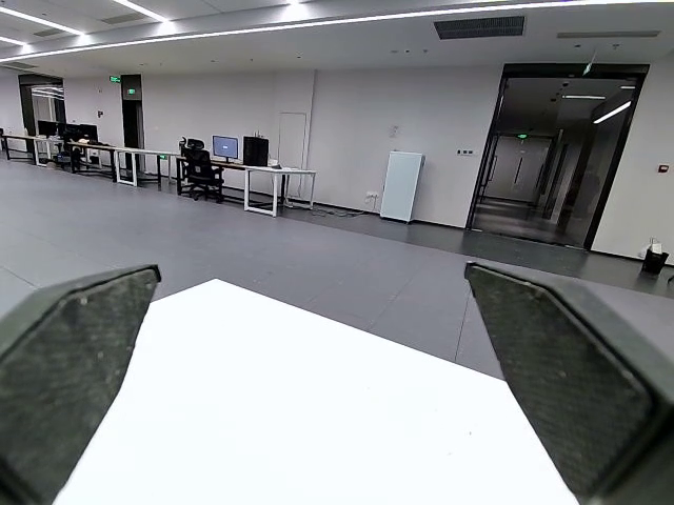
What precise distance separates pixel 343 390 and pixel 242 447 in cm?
12.5

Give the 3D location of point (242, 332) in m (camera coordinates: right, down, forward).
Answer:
(-0.125, 0.103, 0.459)

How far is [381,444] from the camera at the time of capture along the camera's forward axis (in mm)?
300

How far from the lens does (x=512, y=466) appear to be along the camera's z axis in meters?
0.290

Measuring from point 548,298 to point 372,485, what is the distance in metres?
0.264

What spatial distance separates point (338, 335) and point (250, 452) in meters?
0.219

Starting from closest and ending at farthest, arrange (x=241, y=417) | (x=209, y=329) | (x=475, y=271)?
(x=475, y=271), (x=241, y=417), (x=209, y=329)

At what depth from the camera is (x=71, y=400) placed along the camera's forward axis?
62 millimetres

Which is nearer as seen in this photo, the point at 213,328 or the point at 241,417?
the point at 241,417

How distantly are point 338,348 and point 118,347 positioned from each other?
0.382 meters

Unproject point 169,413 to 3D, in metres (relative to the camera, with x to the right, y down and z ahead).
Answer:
(-0.153, 0.147, 0.307)

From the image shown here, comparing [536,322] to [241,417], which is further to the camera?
[241,417]

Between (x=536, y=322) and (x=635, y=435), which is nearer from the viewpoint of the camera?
(x=635, y=435)

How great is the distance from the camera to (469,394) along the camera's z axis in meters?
0.376

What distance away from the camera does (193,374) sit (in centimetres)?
36.7

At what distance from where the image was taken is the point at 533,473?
0.285 metres

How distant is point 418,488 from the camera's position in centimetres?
26.2

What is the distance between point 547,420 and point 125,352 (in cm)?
9.8

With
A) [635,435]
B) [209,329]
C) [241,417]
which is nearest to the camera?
[635,435]

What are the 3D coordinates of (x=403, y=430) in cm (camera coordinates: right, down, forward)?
(7.4, 16.9, 31.8)

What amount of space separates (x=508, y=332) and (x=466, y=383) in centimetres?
36.6

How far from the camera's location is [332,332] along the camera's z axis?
18.67 inches

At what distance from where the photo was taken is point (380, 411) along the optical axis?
0.338 m
